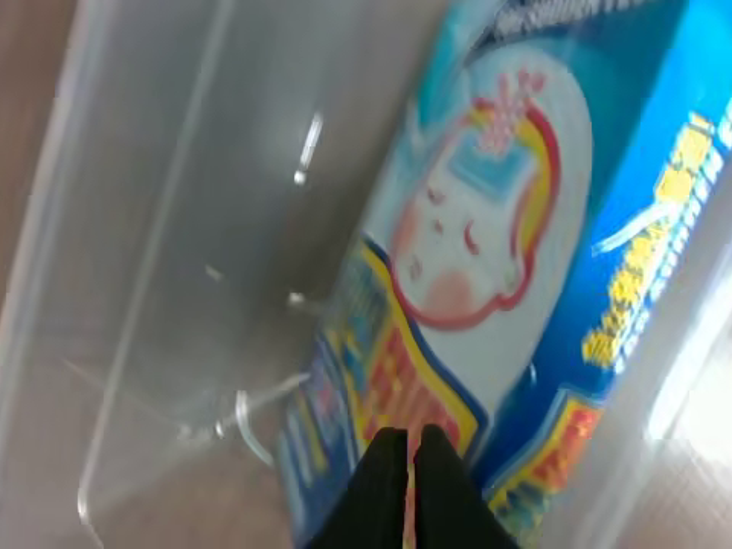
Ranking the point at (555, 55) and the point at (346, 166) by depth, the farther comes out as the point at (346, 166).
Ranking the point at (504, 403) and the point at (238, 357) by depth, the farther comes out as the point at (238, 357).
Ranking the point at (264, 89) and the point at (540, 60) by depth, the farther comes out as the point at (264, 89).
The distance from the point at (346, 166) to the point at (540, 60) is 10.4 centimeters.
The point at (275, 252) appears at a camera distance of 20.9 centimeters.
